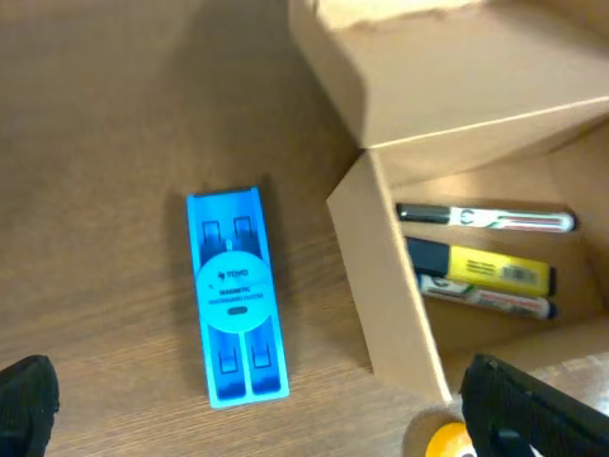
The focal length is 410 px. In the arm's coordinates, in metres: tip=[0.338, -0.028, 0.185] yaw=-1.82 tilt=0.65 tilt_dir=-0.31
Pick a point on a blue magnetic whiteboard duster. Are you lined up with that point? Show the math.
Blue magnetic whiteboard duster: at (241, 334)
Going straight down, the gripper lands at: (248, 333)
Error right in the image ~ -0.005 m
Error up in the image ~ -0.001 m
Image right, in the arm's axes = (cos(yaw), sin(yaw)) = (cos(-1.82), sin(-1.82)) = (-0.247, -0.969)
Image up, in the arm's axes = (-sin(yaw), cos(yaw)) = (0.969, -0.247)
Move = error right * image right + error up * image up = -0.005 * (-0.247, -0.969) + (-0.001) * (0.969, -0.247) = (0.000, 0.005) m
Target = tip + move = (0.338, -0.028) + (0.000, 0.005) = (0.338, -0.023) m
Length of the move = sqrt(0.000**2 + 0.005**2) = 0.005 m
Lined up (within 0.02 m)? 0.005 < 0.02, so yes
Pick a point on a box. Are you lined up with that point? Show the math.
Box: at (484, 93)
Going straight down, the gripper lands at: (248, 333)
Error right in the image ~ 0.133 m
Error up in the image ~ 0.139 m
Image right, in the arm's axes = (cos(yaw), sin(yaw)) = (cos(-1.82), sin(-1.82)) = (-0.247, -0.969)
Image up, in the arm's axes = (-sin(yaw), cos(yaw)) = (0.969, -0.247)
Move = error right * image right + error up * image up = 0.133 * (-0.247, -0.969) + 0.139 * (0.969, -0.247) = (0.102, -0.163) m
Target = tip + move = (0.338, -0.028) + (0.102, -0.163) = (0.440, -0.191) m
Length of the move = sqrt(0.102**2 + (-0.163)**2) = 0.192 m
Lined up (within 0.02 m)? 0.192 >= 0.02, so no
